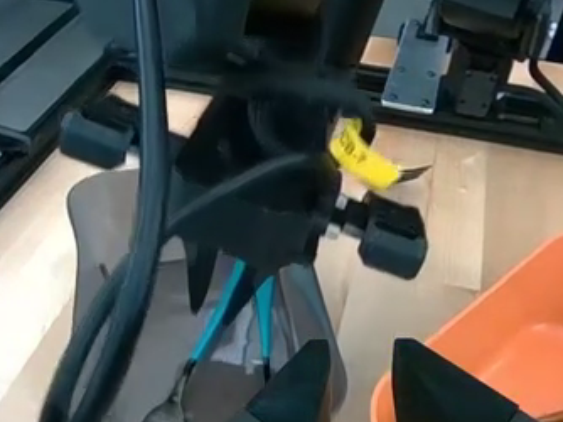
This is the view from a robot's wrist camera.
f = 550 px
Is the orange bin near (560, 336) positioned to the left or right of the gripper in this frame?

Right.

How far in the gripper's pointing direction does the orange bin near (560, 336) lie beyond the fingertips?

230 mm.

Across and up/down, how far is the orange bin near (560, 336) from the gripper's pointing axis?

Right by 157 mm, down by 114 mm.

